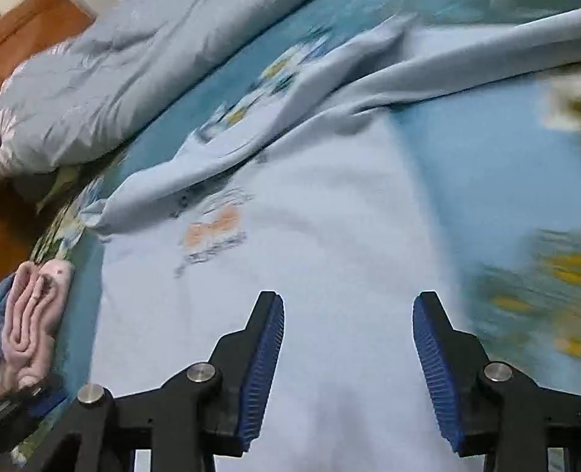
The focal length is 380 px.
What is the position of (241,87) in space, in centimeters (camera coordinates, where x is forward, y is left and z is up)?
(46.5, 6.8, 19.3)

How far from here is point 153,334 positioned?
0.987 feet

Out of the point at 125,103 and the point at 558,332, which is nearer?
the point at 558,332

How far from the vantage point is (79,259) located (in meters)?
0.548

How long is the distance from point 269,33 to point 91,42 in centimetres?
64.0

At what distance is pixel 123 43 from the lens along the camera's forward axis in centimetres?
83.5

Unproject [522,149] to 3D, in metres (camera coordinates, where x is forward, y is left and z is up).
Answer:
(0.169, -0.124, 0.045)

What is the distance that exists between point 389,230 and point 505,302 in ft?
0.255

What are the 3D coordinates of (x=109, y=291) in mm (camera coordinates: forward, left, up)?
(390, 208, -65)

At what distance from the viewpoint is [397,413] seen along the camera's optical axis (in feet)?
0.489

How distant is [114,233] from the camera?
0.401 metres

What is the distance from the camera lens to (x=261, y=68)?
0.458 meters

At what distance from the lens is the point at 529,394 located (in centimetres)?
6.4

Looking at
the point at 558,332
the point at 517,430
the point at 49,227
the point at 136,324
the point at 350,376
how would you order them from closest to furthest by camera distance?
the point at 517,430 < the point at 558,332 < the point at 350,376 < the point at 136,324 < the point at 49,227

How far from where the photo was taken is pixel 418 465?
131 millimetres

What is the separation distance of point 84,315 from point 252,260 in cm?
30.9

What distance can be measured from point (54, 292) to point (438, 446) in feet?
1.783

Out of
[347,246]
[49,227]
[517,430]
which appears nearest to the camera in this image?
[517,430]

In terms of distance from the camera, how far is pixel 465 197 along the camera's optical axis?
182mm

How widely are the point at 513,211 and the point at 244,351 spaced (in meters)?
0.142

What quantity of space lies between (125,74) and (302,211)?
0.702 m

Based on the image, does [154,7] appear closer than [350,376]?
No

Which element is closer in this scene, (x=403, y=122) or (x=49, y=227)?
(x=403, y=122)
